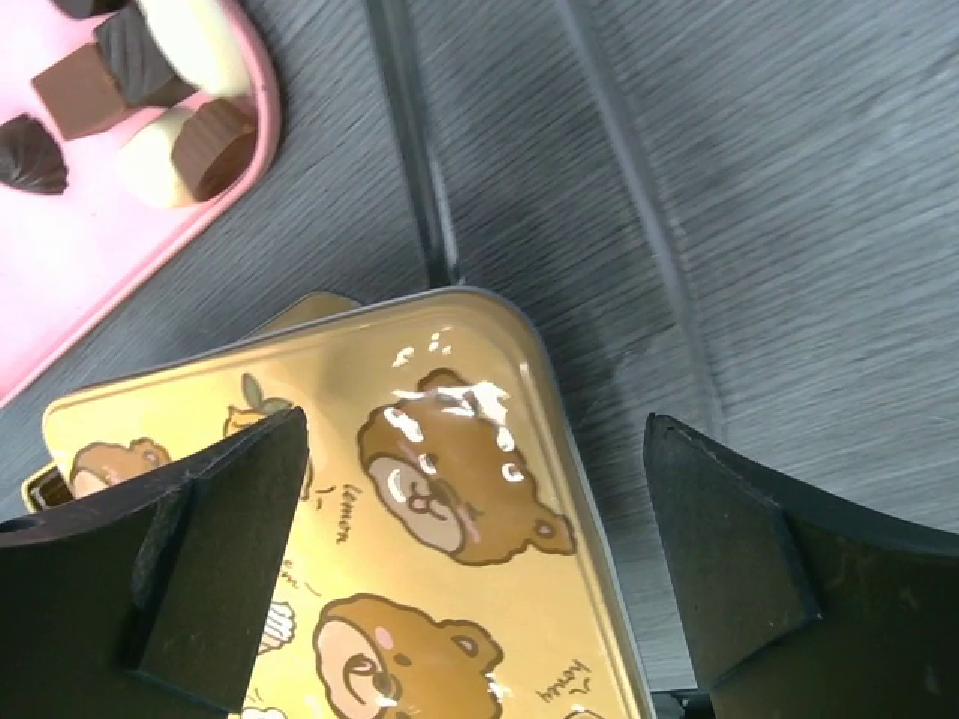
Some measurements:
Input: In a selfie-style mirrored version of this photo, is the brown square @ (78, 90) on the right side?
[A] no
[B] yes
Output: [B]
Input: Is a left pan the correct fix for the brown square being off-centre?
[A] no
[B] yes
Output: [B]
